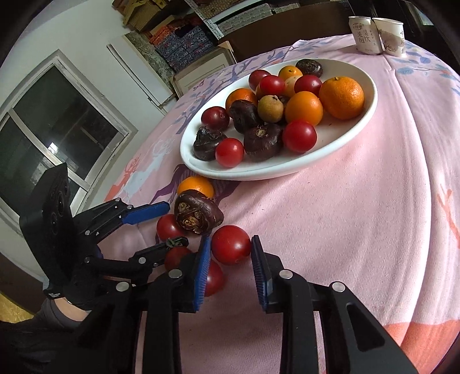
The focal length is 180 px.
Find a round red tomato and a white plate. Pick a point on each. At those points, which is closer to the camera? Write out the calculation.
Round red tomato: pixel (230, 150), depth ≈ 15.9 cm
White plate: pixel (334, 133), depth ≈ 13.5 cm
Comparison: 13.5 < 15.9
Answer: white plate
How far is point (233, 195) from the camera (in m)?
0.17
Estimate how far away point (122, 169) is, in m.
1.14
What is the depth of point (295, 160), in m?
0.11
